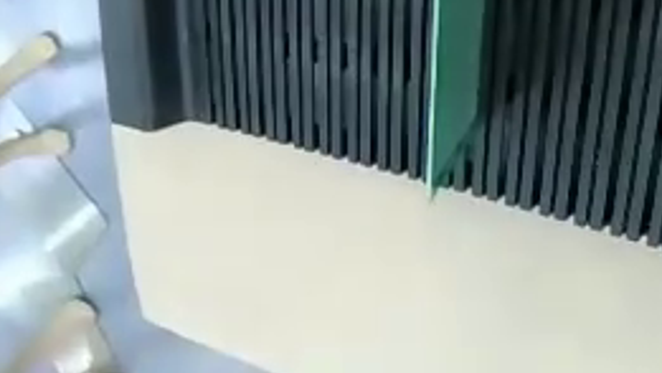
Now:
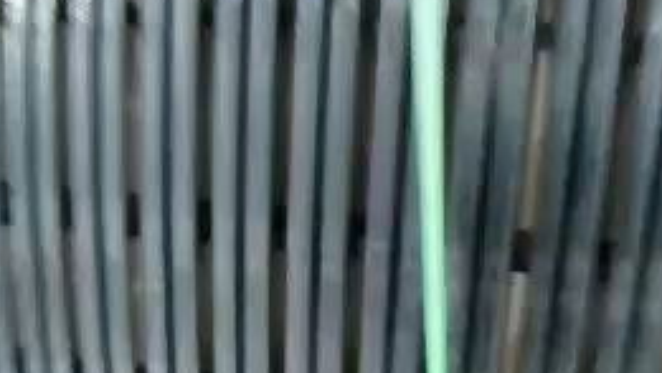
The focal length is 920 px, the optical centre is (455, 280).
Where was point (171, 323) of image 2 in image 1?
[360, 17]
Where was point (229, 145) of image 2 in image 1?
out of view
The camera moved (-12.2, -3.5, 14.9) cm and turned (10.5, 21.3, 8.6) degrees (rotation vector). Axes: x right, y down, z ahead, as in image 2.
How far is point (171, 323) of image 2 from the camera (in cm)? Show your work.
Match in image 1: (360, 17)
Lens distortion: too large to triangulate
Estimated depth ≈ 18.9 cm
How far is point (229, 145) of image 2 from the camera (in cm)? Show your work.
Match in image 1: out of view, so can't triangulate
Estimated depth ≈ 17.3 cm
